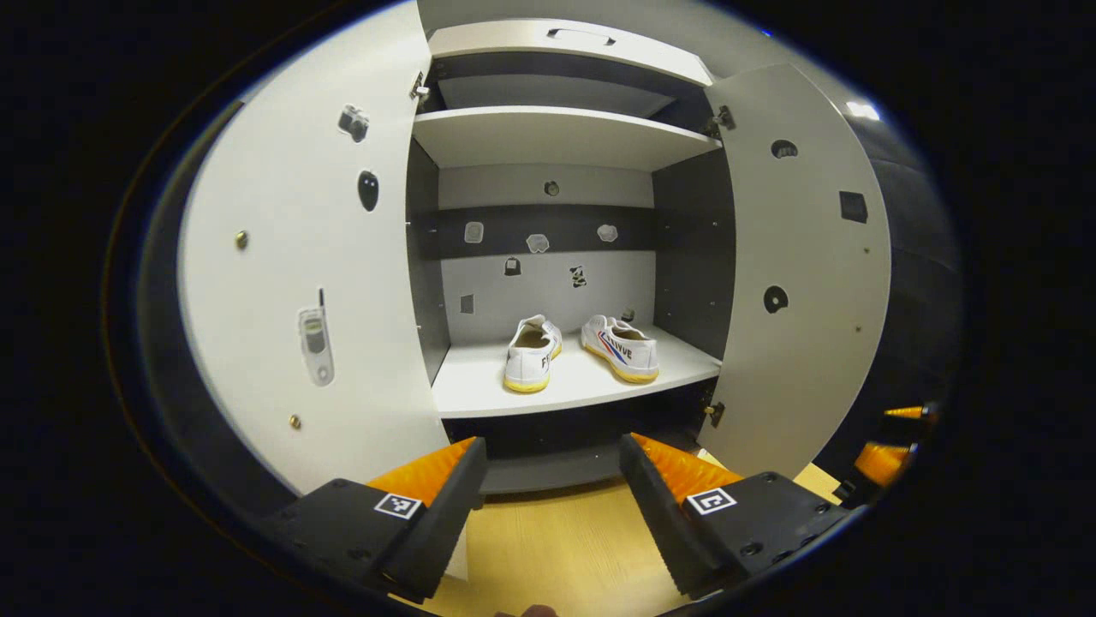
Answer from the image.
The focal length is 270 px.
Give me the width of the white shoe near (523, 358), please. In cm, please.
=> 6.4 cm.
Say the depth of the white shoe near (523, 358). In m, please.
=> 0.374 m.
